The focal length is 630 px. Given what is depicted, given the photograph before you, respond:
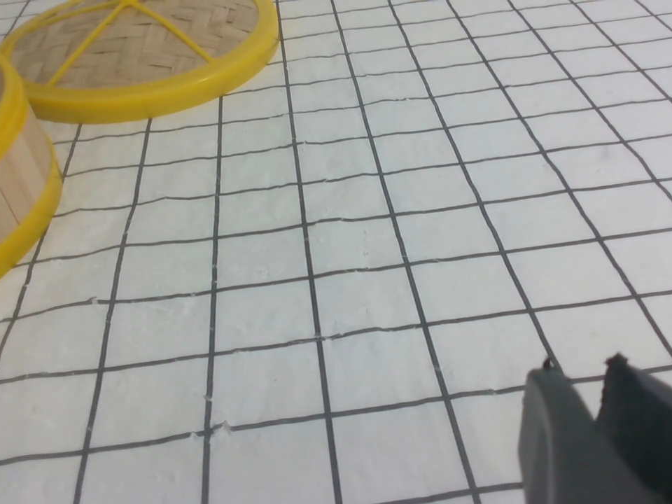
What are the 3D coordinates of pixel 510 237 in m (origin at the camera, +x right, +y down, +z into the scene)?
(0.088, -0.007, 0.320)

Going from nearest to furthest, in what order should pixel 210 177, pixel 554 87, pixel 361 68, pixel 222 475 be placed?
pixel 222 475
pixel 210 177
pixel 554 87
pixel 361 68

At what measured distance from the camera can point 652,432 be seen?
0.291 feet

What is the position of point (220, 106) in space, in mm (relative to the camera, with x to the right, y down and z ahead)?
(-80, -101, 443)

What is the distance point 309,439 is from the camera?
244mm

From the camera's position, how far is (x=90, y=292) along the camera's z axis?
0.315 m

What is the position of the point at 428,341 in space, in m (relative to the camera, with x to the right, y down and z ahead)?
(0.040, 0.039, 0.275)

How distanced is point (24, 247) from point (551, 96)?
1.082 feet

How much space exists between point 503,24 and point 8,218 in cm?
37.9

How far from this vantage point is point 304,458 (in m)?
0.238

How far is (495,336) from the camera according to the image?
10.77 inches

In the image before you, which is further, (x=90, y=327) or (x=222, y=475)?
(x=90, y=327)

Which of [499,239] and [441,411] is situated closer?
[441,411]

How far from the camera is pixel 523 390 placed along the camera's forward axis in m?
0.252

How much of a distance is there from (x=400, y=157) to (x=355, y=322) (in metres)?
0.132

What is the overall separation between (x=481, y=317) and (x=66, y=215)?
0.783 feet

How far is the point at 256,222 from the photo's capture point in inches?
13.62

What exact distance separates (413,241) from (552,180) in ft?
0.297

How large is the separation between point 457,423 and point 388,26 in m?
0.367

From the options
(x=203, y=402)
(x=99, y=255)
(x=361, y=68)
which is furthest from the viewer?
(x=361, y=68)

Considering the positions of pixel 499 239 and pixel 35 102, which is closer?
pixel 499 239

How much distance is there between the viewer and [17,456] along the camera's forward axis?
25.0cm

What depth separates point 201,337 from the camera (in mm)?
288
